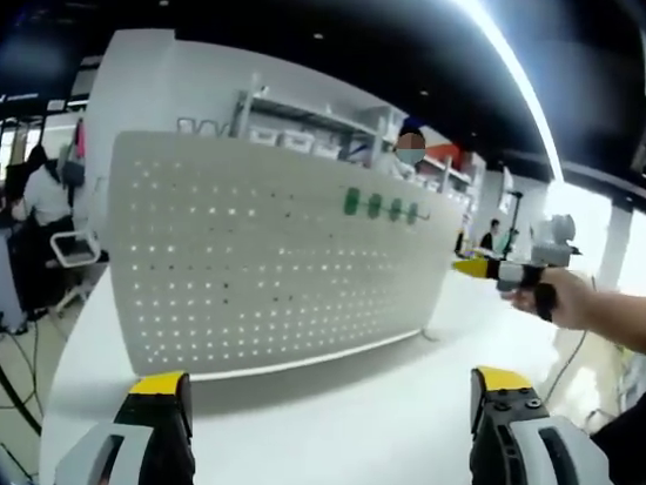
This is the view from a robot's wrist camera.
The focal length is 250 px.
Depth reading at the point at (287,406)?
330 mm
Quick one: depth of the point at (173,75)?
1828 mm
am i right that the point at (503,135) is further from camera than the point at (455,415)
yes
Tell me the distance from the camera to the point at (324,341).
449 mm
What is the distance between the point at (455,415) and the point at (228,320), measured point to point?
434 mm
